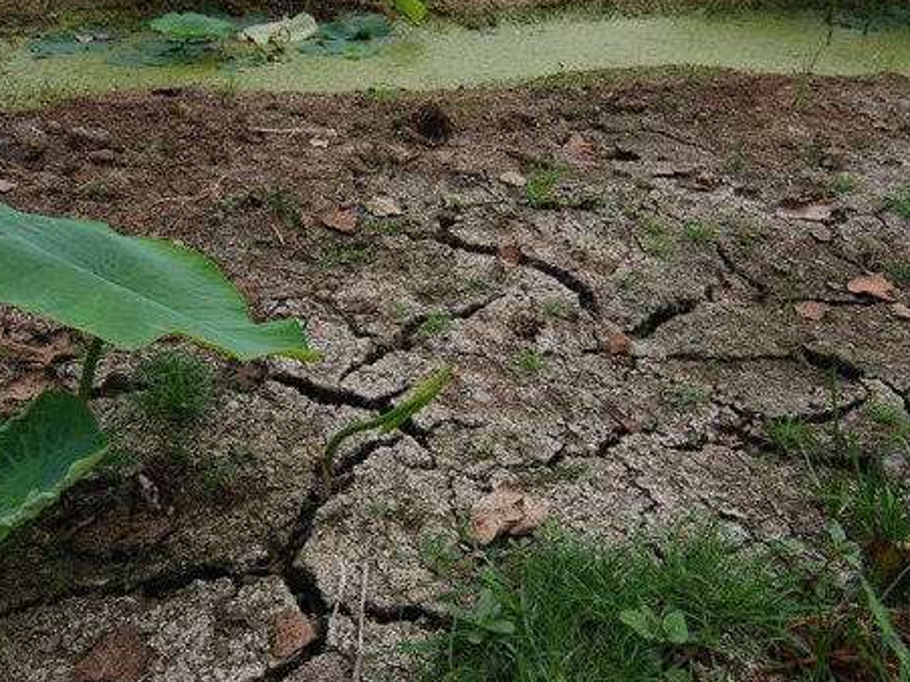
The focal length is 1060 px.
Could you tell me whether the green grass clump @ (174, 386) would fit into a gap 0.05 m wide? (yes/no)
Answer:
no
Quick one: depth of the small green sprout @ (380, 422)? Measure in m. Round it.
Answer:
0.96 m
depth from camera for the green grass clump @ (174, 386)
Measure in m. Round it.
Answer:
1.10 m
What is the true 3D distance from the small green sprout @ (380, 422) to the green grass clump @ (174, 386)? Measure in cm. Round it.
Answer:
26 cm
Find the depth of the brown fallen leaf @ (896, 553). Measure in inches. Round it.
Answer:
38 in
